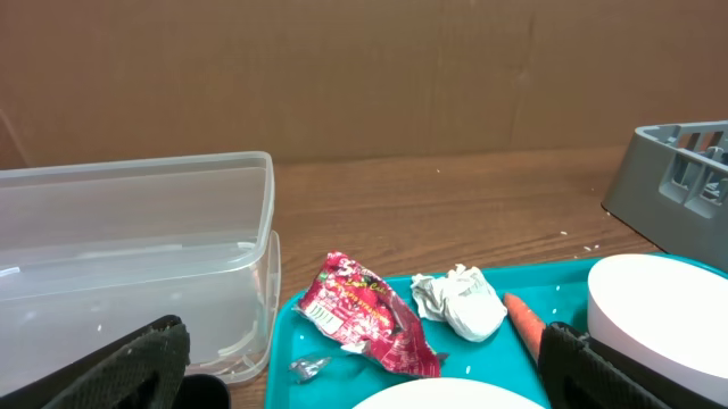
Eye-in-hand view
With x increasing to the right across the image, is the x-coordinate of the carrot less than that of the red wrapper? No.
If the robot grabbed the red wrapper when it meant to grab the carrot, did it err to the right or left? Left.
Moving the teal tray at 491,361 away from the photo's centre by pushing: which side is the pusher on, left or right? Left.
